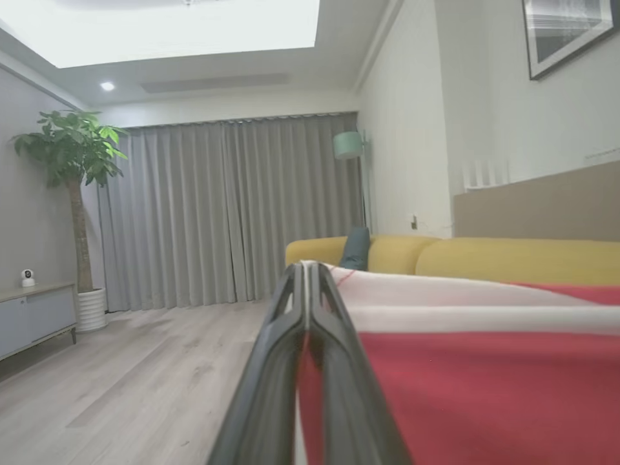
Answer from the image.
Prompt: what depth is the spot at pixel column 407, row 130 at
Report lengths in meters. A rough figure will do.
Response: roughly 2.27m

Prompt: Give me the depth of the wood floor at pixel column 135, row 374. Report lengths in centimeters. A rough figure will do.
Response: roughly 177cm

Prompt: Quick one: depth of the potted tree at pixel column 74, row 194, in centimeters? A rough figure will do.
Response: roughly 280cm

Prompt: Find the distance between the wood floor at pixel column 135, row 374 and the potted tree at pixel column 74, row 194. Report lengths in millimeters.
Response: roughly 1919mm

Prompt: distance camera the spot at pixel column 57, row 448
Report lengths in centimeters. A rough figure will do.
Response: roughly 111cm

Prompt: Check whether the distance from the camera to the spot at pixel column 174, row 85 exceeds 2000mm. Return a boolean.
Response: true

